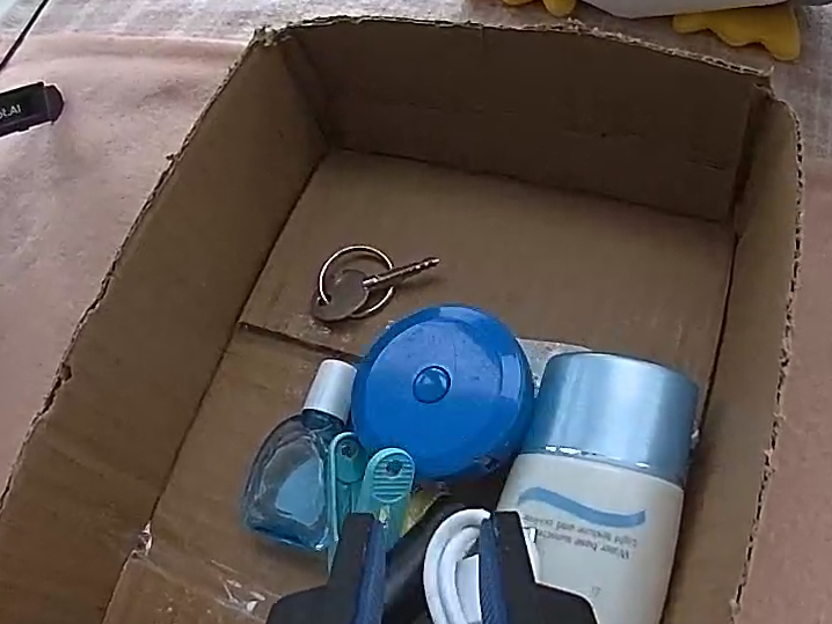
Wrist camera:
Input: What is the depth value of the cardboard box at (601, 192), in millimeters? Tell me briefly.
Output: The depth of the cardboard box at (601, 192) is 234 mm.
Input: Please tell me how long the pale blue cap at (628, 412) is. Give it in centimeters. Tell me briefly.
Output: The physical length of the pale blue cap at (628, 412) comes to roughly 4.2 cm.
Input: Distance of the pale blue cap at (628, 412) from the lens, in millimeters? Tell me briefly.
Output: In this image, the depth of the pale blue cap at (628, 412) is roughly 172 mm.
